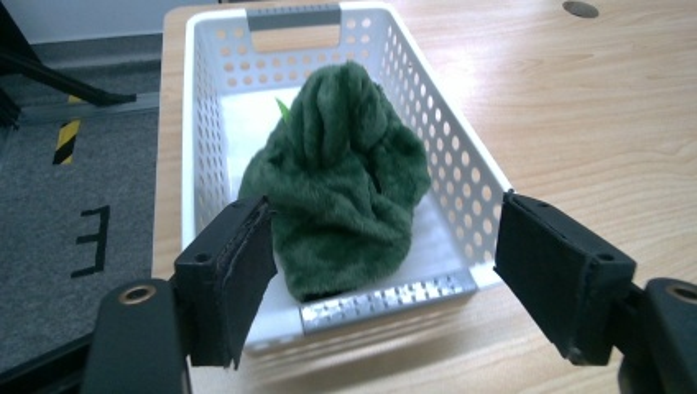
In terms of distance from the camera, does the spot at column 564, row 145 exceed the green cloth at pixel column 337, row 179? Yes
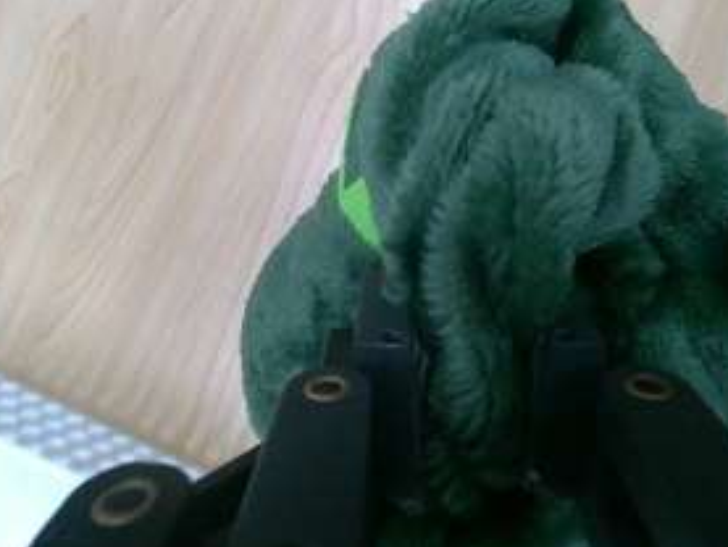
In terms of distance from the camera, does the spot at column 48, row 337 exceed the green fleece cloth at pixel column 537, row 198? Yes
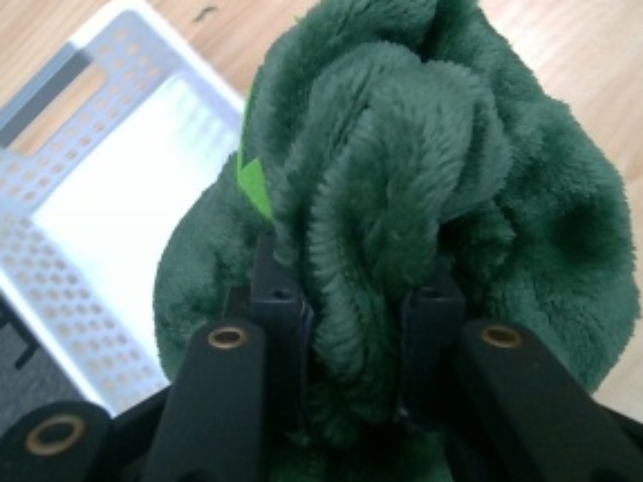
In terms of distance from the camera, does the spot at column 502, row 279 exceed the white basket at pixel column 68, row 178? No
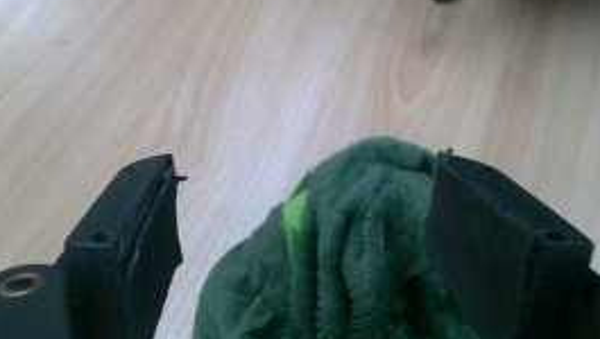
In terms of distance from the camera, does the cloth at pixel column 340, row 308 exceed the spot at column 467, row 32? No
